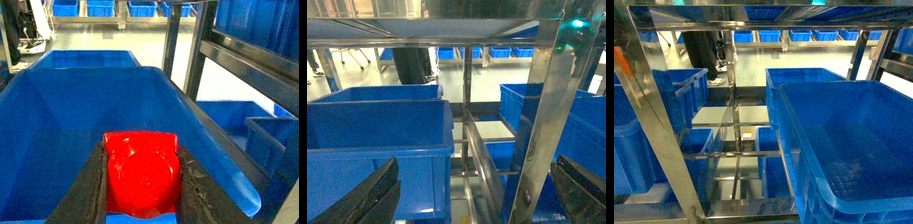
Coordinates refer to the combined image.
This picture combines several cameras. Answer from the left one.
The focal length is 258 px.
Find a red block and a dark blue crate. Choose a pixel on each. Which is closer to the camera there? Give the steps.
Red block: pixel (142, 176), depth ≈ 8.3 cm
Dark blue crate: pixel (34, 130), depth ≈ 62.2 cm
Compare the depths: 8.3 < 62.2
Closer: red block
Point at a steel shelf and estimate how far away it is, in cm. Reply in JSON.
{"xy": [200, 52], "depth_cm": 99.7}
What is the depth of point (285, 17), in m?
0.622
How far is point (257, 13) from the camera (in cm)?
74.6
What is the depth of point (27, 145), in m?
0.569
